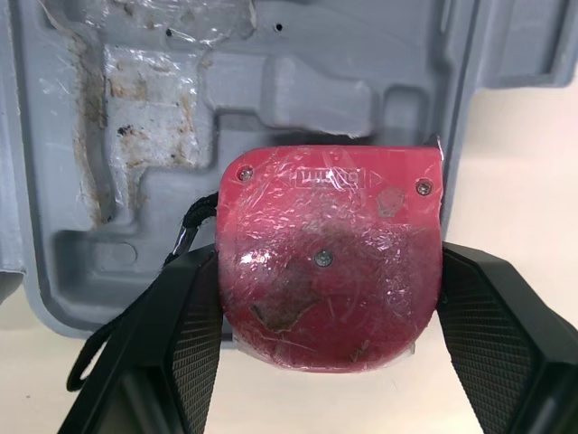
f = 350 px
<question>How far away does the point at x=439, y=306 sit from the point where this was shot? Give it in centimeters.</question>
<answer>The depth is 9.5 cm.</answer>
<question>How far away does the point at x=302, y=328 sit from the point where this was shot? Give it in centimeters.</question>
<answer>The depth is 8.6 cm.</answer>
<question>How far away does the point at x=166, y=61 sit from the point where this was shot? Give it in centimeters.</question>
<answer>The depth is 10.3 cm.</answer>
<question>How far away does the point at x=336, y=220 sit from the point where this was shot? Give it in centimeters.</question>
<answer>The depth is 8.7 cm.</answer>
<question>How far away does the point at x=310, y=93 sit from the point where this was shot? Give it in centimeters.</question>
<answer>The depth is 10.1 cm.</answer>
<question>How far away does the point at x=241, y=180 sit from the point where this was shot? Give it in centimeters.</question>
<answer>The depth is 9.0 cm.</answer>
